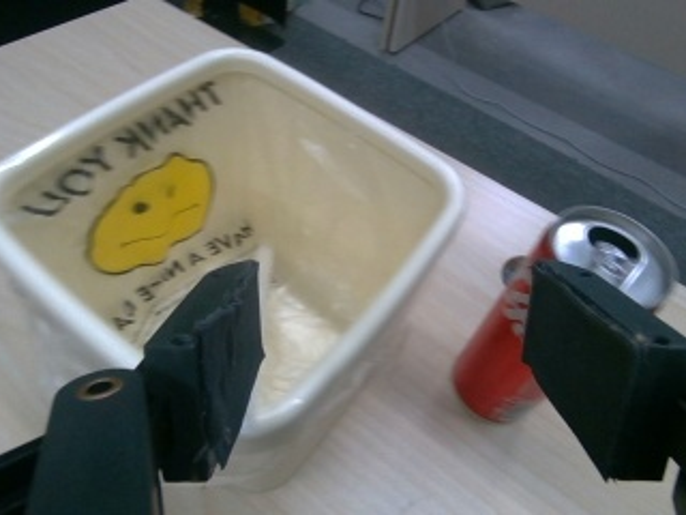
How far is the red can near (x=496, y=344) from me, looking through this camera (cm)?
approx. 24.8cm
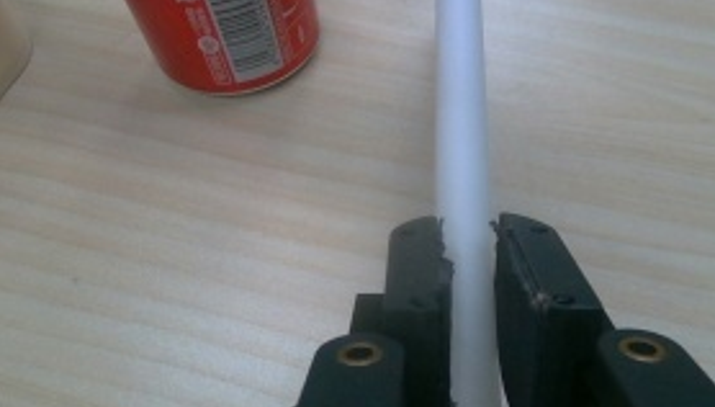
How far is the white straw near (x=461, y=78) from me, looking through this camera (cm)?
approx. 12.6cm
